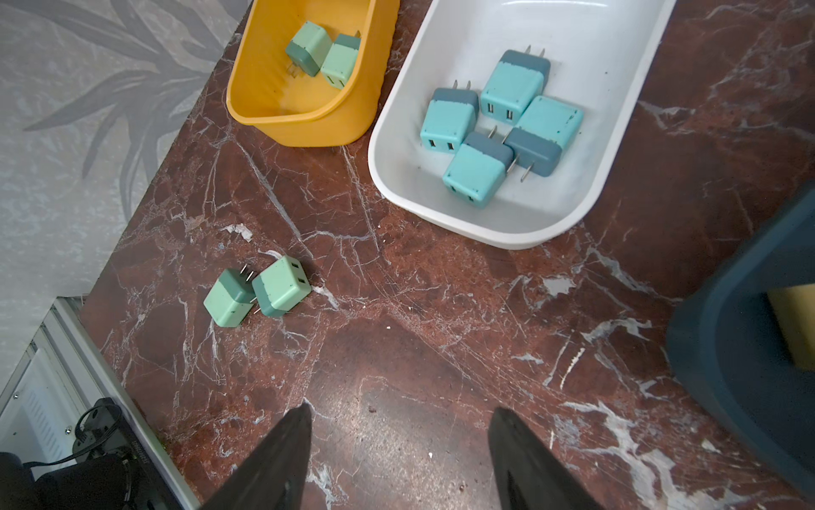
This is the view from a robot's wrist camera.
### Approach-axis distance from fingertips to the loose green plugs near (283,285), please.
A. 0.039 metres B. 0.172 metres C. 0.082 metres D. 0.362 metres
B

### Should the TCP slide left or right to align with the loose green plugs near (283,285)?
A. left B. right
A

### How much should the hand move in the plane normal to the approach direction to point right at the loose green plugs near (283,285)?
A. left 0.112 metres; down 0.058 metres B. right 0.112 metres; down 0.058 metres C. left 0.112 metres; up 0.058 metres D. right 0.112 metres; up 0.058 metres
A

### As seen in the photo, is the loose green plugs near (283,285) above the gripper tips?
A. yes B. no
A

